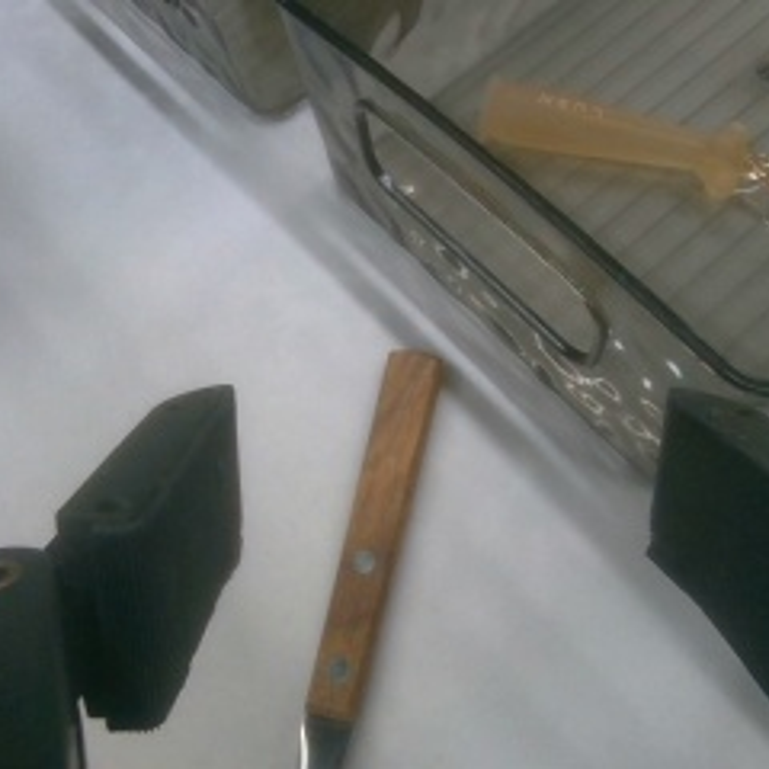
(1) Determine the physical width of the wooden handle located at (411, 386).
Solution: 1.3 cm
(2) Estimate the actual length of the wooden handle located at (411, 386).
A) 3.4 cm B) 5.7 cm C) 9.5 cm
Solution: C
